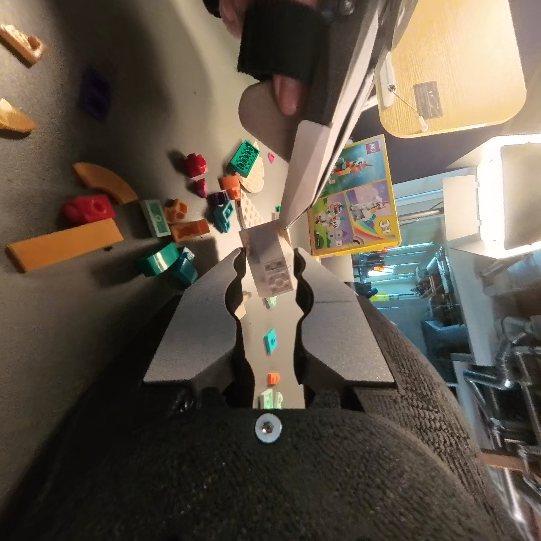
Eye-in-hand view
* **the point at (130, 377) ↔ the point at (483, 436) distance (mm):** 6678
* **the point at (130, 377) depth (from camera) (mm):** 65
* **the point at (141, 208) depth value (mm):** 99
* **depth of the point at (505, 442) (mm):** 3697
